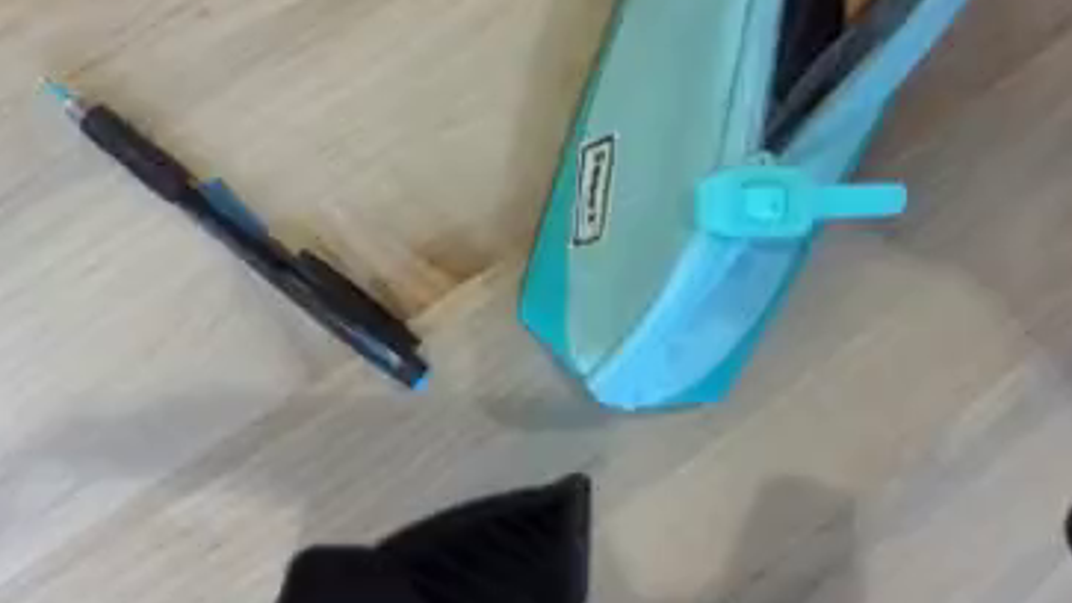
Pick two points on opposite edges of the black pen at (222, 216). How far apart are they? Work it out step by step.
Real size ≈ 14.7 cm
Edge pixels: (45, 81), (425, 372)
Size in the image = sqrt((425 - 45)^2 + (372 - 81)^2) = 479 px
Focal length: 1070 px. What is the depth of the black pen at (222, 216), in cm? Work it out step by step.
Depth = focal length * real size / size in the image = 1070 * 14.7 / 479 = 32.8 cm
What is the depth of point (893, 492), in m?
0.387
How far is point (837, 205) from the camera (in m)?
0.281
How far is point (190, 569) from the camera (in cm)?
33.2
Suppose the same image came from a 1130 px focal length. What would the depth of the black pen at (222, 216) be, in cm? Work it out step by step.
Depth = focal length * real size / size in the image = 1130 * 14.7 / 479 = 34.7 cm
